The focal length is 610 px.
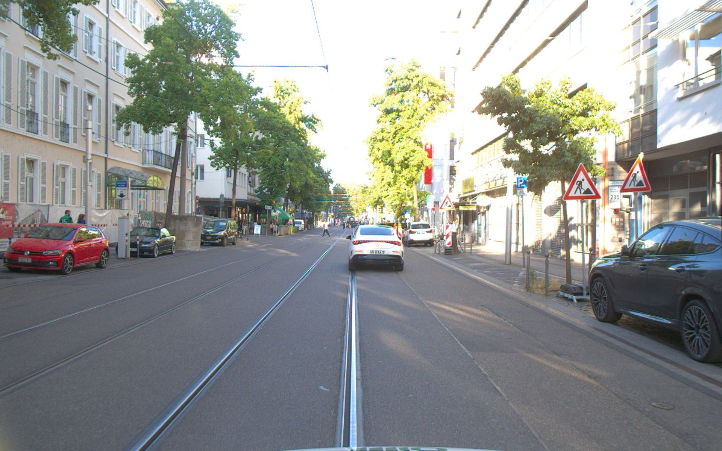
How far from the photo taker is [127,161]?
37.2 m

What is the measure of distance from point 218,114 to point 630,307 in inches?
940

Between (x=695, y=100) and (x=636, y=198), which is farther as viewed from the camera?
(x=636, y=198)

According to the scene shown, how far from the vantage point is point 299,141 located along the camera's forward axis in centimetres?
6906

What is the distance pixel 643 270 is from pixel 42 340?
8418 millimetres

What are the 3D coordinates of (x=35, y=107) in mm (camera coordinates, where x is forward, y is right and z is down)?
(26990, -14726, -4838)

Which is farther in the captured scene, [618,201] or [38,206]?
[38,206]

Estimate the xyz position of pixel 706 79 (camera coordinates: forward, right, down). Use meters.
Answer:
(15.79, 8.82, -3.53)

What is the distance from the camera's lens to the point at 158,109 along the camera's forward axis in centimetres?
2938

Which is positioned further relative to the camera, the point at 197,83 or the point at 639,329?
the point at 197,83

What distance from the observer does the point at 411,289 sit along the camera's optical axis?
14.4m

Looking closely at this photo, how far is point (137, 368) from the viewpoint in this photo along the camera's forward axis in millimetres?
6345

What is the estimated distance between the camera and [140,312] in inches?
403

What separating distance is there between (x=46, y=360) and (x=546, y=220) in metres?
26.2

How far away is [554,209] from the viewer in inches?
1154

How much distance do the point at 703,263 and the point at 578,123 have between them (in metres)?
7.28

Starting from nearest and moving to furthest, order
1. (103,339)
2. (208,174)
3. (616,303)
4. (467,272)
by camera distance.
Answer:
(103,339), (616,303), (467,272), (208,174)

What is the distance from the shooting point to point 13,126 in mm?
24883

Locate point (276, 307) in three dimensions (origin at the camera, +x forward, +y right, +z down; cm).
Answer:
(1118, -166, 150)

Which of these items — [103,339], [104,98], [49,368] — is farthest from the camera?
[104,98]

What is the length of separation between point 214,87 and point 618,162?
19.4 m

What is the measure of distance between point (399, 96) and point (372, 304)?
133 feet

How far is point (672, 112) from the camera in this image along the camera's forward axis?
1722 cm
